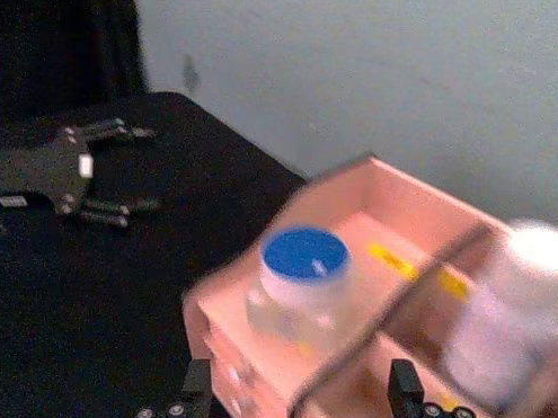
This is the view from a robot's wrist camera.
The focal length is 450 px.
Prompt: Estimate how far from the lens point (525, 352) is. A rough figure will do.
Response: 8 inches

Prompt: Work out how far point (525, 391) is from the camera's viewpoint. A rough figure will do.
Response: 9 inches

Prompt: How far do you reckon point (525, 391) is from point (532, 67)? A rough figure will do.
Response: 9 inches

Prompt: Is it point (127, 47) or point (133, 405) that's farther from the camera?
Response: Point (127, 47)

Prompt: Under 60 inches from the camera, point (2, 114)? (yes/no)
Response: Yes

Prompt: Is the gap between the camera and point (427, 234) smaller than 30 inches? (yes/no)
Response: Yes

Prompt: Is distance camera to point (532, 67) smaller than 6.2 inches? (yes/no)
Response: No

